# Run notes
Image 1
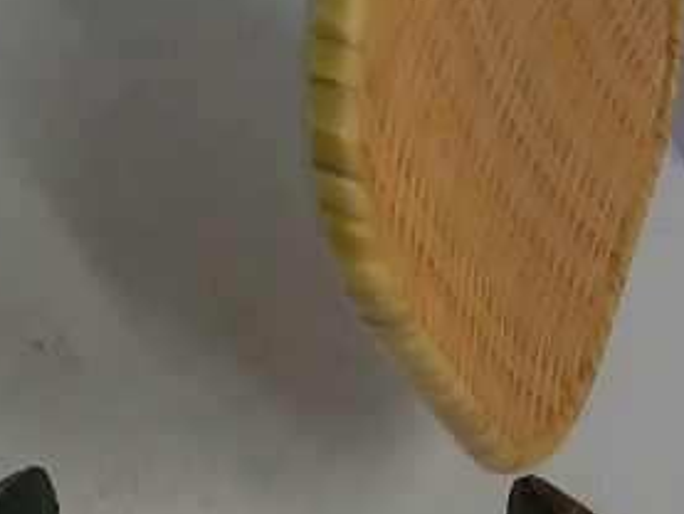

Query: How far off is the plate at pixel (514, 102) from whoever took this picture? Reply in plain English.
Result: Close to 254 millimetres.
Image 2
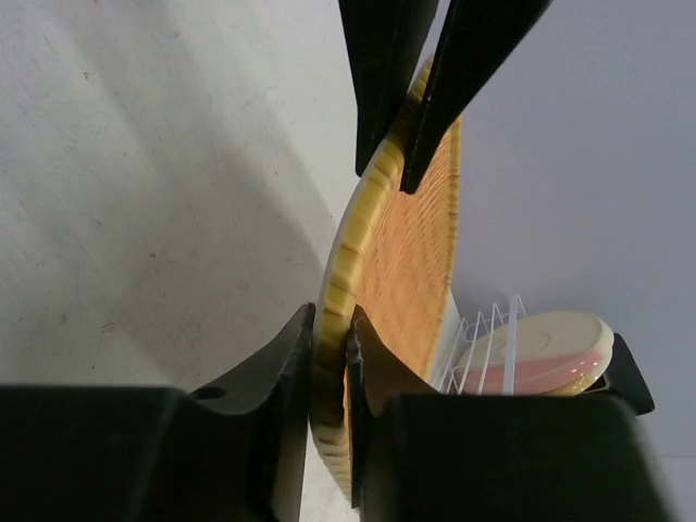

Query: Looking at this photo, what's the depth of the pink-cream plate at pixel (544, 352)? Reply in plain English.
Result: 537 millimetres, roughly.
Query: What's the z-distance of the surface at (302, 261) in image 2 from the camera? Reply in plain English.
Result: It's about 341 millimetres away.
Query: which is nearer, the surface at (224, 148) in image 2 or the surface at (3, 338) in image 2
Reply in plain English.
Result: The nearer one is the surface at (3, 338) in image 2.
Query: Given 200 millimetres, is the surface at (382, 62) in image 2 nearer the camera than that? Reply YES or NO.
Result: YES
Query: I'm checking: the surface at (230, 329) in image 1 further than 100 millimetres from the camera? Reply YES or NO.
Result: YES
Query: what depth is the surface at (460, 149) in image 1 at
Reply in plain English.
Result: That's 232 millimetres.
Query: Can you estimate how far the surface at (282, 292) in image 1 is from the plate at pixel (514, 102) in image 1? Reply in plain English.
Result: I'd say 115 millimetres.
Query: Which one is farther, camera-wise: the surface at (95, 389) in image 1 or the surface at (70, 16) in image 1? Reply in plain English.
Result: The surface at (70, 16) in image 1, by depth.
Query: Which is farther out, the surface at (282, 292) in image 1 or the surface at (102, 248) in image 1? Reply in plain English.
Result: The surface at (282, 292) in image 1 lies farther out.
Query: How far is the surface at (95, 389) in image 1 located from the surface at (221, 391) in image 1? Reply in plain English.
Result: roughly 45 millimetres
